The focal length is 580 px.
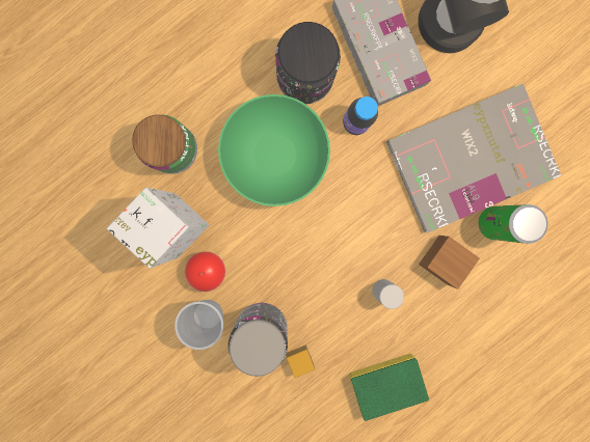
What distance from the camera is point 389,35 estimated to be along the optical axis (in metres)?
0.860

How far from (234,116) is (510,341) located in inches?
21.73

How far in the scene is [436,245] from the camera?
0.875 metres

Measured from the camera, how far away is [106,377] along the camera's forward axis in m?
0.894

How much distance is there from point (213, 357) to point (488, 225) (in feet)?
1.521

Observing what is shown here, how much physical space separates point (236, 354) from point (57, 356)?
0.322 meters

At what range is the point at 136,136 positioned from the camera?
2.589ft

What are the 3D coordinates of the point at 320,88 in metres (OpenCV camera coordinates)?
(0.035, -0.183, 0.800)

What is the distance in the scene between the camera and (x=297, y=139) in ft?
2.919

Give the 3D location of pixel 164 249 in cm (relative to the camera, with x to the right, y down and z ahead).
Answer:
(-15.8, 3.5, 70.2)

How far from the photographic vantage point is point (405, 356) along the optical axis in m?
0.891

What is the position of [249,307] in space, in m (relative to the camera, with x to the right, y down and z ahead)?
(-0.067, 0.130, 0.865)

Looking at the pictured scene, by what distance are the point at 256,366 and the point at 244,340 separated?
0.122 feet

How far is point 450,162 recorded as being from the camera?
0.878 metres

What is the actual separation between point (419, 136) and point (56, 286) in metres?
0.600

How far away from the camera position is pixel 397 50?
86.0 centimetres

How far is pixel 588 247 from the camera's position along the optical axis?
90.5 centimetres

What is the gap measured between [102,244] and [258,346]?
0.311 meters
